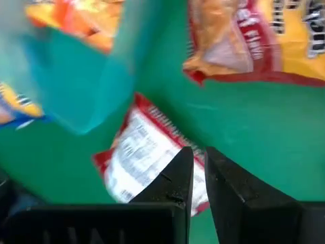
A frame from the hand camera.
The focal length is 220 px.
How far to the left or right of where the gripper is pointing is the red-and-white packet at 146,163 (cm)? 4.2 centimeters to the left
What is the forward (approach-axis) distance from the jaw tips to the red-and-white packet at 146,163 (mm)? 77 millimeters
